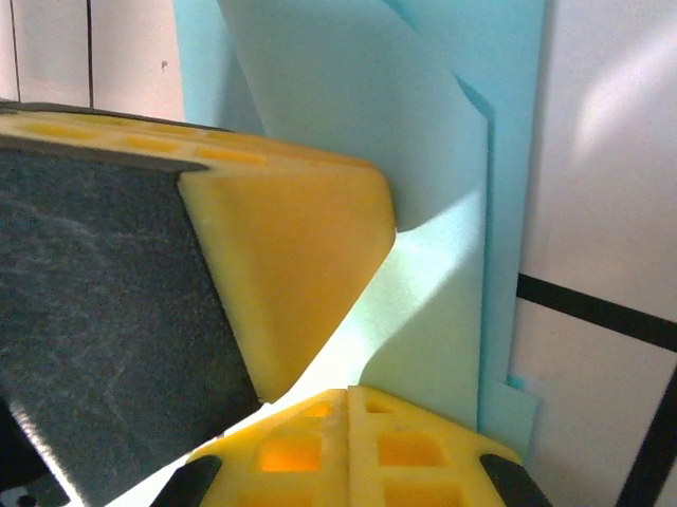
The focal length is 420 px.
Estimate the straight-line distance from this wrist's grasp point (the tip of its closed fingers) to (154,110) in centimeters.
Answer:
11.2

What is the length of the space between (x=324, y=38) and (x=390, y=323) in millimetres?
61

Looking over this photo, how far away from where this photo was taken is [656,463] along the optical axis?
0.195 ft

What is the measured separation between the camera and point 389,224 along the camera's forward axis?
0.257 ft

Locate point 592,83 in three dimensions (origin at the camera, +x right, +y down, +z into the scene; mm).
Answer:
(36, -24, 58)

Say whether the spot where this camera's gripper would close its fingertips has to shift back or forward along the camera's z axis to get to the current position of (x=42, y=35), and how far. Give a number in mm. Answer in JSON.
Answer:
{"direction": "forward", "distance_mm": 100}

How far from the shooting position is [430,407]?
83mm

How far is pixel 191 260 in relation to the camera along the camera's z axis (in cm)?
5.1

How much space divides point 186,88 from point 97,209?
0.089 m

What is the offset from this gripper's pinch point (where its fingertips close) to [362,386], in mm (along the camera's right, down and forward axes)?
(3, -7, -3)

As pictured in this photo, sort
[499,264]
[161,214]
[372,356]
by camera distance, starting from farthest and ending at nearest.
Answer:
[372,356] > [499,264] > [161,214]

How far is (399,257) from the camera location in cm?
8.3

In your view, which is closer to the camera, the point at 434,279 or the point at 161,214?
the point at 161,214

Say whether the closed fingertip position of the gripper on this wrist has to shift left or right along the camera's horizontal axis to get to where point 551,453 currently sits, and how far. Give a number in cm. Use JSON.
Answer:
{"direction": "right", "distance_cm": 3.3}

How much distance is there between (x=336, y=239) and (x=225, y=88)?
0.224ft

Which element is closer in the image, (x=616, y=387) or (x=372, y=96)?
(x=616, y=387)

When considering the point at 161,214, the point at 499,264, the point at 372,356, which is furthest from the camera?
the point at 372,356

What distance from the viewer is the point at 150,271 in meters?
0.050

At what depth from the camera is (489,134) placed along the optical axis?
2.68 inches

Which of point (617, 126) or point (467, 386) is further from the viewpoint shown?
point (467, 386)

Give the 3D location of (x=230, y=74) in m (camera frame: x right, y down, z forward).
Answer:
(-0.028, -0.048, 0.108)

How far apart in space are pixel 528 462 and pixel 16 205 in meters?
0.083

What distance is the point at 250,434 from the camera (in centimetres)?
7.1

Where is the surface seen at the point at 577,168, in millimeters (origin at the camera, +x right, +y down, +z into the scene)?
(35, -13, 61)

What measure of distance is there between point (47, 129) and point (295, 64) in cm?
5.2

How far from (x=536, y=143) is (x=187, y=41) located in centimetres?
10.1

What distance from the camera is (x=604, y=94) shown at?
5.7 cm
